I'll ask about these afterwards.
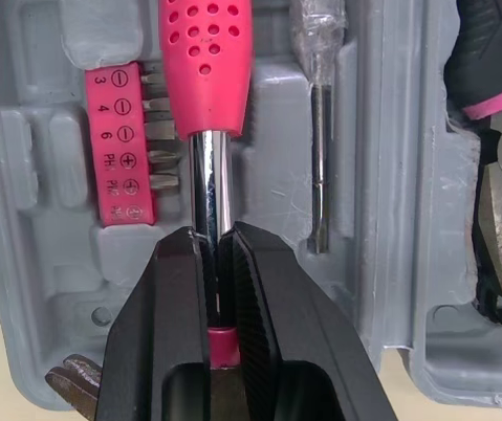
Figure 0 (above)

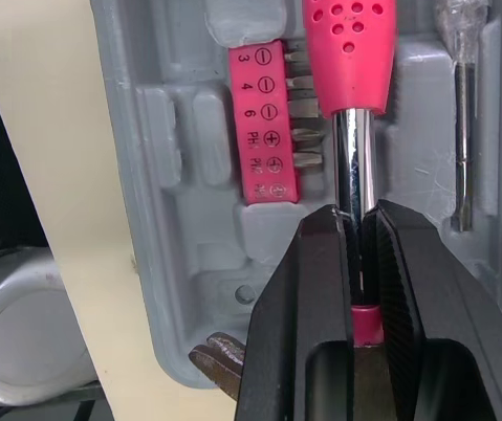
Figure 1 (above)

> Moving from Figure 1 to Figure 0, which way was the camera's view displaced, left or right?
Right.
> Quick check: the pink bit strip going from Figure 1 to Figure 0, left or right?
Left.
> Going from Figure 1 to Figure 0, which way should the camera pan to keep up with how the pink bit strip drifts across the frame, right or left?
Left.
